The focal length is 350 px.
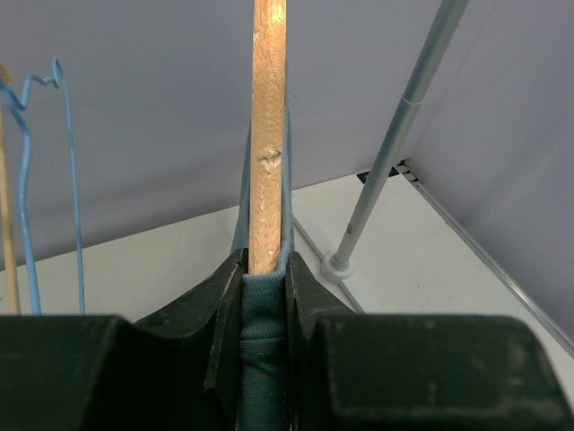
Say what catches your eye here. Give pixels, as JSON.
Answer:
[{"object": "blue wire hanger", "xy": [23, 171]}]

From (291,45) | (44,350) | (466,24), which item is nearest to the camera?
(44,350)

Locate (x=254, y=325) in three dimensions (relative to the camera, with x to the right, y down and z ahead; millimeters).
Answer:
(-8, 34, 111)

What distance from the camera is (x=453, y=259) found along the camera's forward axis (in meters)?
0.70

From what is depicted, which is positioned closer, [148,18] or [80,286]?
[148,18]

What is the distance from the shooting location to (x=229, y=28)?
0.45 metres

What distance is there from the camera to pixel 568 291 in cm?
64.4

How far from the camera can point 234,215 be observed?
694 millimetres

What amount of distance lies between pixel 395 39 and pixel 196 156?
1.275ft

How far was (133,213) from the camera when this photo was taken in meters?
0.62

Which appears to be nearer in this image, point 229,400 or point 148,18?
point 229,400

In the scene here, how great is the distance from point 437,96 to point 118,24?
63.7 centimetres

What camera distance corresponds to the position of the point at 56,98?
42.1 centimetres

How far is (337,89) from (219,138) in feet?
0.73

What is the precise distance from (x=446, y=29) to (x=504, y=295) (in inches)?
22.04

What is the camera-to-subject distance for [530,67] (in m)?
0.61

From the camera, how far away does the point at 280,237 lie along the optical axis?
0.12 m

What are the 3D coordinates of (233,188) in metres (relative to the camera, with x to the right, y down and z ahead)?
(-0.091, -0.060, 0.689)
